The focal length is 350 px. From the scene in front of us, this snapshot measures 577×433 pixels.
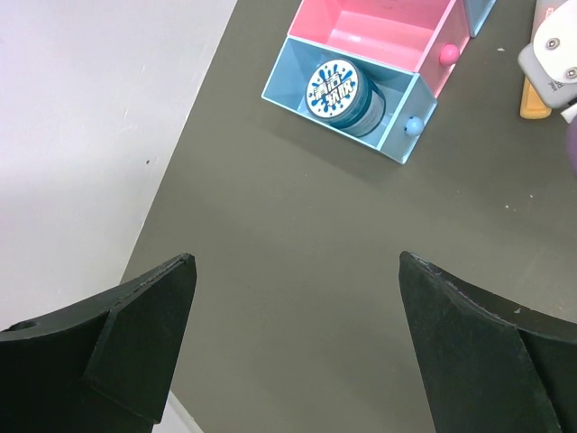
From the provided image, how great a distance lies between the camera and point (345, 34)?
432 mm

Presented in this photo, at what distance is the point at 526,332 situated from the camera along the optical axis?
0.220 feet

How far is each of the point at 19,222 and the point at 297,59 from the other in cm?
42.4

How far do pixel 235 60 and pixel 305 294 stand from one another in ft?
1.20

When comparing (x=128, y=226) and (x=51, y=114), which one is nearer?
(x=51, y=114)

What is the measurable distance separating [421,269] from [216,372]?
44.9 centimetres

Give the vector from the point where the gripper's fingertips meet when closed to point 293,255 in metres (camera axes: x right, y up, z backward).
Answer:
(-0.001, -0.030, -0.296)

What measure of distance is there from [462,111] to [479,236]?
0.13m

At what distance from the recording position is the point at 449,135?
360 mm

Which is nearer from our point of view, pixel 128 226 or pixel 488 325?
pixel 488 325

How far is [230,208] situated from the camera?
0.51m

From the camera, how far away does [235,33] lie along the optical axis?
54.2 cm

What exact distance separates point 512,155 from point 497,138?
0.072 feet

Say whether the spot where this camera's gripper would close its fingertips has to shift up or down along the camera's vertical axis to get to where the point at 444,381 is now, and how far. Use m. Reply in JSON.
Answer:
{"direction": "down", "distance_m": 0.029}

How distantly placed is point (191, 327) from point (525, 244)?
44.5 cm

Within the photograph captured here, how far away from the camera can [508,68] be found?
13.27 inches

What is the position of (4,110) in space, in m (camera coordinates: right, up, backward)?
(-0.334, 0.123, -0.403)

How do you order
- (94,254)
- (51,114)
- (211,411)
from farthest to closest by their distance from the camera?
(94,254)
(211,411)
(51,114)

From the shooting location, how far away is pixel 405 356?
14.23 inches

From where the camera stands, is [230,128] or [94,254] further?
[94,254]

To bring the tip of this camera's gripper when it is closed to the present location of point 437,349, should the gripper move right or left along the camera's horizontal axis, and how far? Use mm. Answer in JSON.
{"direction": "right", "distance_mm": 44}

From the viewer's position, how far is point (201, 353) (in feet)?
1.69

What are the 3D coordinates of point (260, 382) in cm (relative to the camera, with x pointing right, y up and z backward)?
(-4.3, -21.3, -45.4)

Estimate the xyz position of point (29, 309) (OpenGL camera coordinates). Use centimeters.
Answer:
(-40.3, -14.2, -53.1)

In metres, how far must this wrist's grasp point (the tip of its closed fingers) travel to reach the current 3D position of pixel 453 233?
0.26

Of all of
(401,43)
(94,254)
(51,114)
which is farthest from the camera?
(94,254)

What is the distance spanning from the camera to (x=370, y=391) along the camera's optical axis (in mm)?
377
